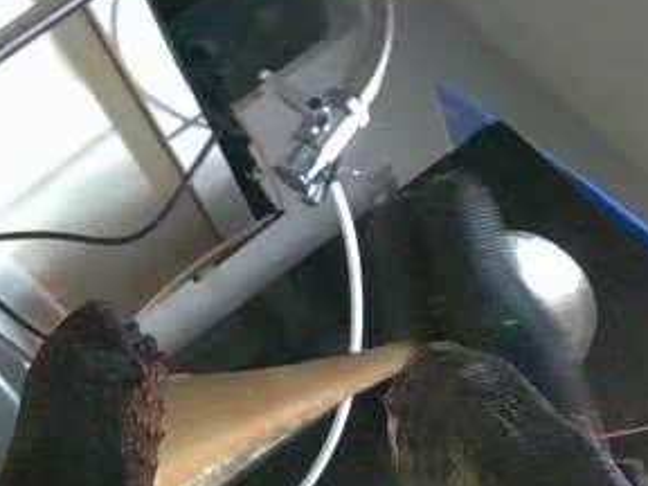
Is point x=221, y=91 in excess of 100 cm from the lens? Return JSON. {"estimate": false}
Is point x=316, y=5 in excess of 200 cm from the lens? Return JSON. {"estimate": false}
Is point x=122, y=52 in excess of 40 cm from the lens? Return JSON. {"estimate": true}
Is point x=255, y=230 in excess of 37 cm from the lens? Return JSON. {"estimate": true}
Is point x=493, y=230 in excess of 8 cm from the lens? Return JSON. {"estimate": true}
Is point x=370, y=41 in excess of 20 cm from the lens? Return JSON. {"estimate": true}
